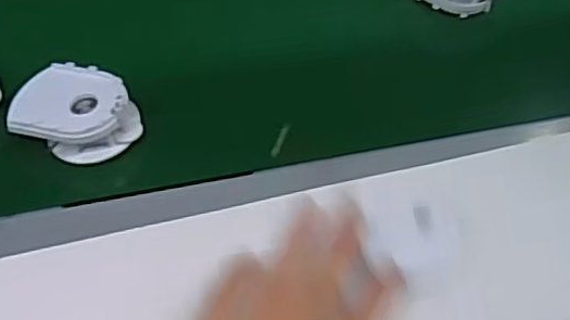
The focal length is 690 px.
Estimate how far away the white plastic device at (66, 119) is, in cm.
48.6
